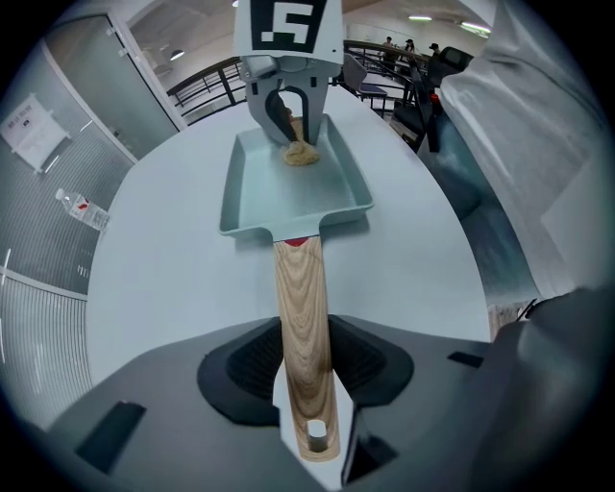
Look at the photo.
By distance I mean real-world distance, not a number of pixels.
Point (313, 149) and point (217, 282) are 9 in apart.
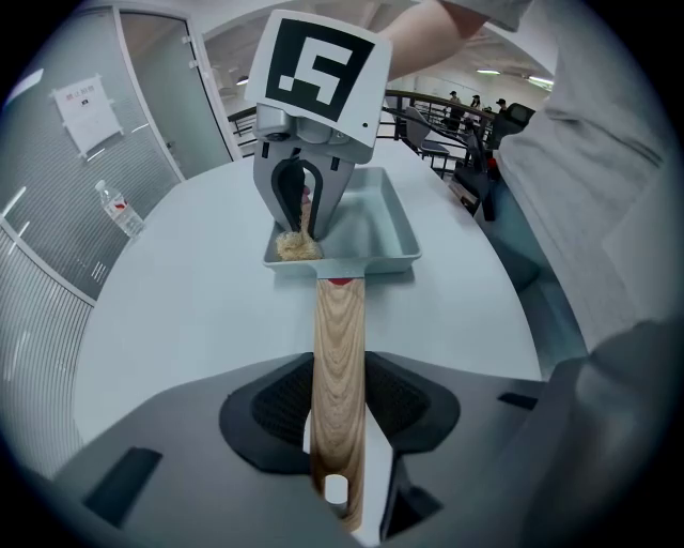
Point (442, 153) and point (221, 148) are 88 in apart.
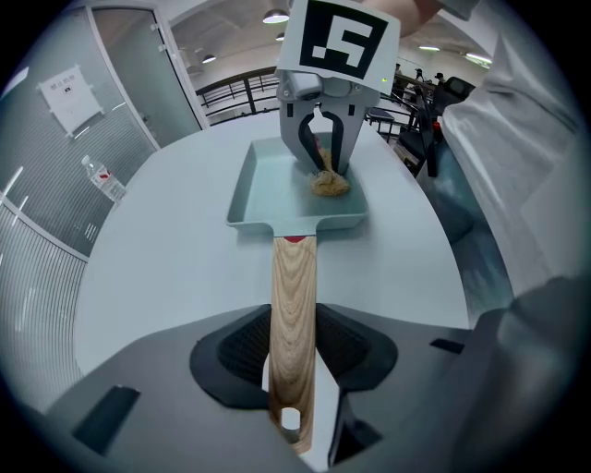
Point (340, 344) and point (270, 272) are 4 in apart.
